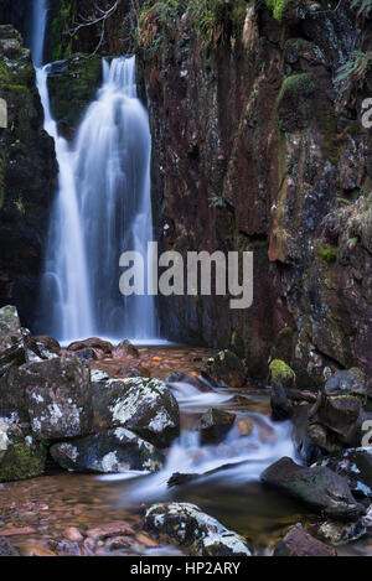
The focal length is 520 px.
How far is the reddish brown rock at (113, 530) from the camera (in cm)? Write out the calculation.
Edge pixels: (86, 532), (132, 527)
Real size: about 29.9 cm
Size in pixels = sqrt((132 - 86)^2 + (532 - 527)^2) = 46 px
Distance = focal length * real size / size in pixels = 520 * 29.9 / 46 = 338.0 cm
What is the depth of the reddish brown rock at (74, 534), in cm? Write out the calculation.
Edge pixels: (63, 535), (82, 535)
Real size: about 12.2 cm
Size in pixels = 82 - 63 = 19 px
Distance = focal length * real size / size in pixels = 520 * 12.2 / 19 = 333.9 cm
